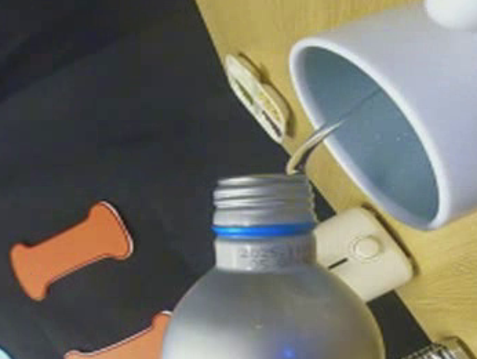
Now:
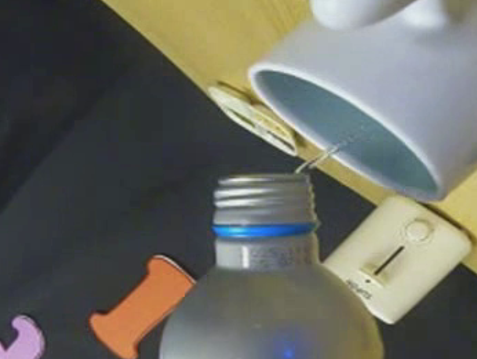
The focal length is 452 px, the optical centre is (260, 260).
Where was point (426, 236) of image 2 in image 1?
[373, 255]
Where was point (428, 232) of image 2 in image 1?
[376, 252]
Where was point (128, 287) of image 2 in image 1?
[62, 226]
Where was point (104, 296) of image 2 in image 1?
[35, 229]
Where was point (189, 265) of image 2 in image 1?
[130, 220]
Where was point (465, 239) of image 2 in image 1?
[408, 268]
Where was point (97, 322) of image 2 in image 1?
[18, 253]
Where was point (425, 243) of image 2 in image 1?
[369, 262]
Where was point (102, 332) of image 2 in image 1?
[19, 264]
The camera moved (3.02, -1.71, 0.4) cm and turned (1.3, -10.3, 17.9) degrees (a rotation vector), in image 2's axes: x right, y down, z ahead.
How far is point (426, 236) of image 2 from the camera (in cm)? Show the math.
Match in image 1: (373, 255)
Lens distortion: too large to triangulate
Estimated depth ≈ 47.2 cm
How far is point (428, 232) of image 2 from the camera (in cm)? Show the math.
Match in image 1: (376, 252)
Lens distortion: too large to triangulate
Estimated depth ≈ 47.0 cm
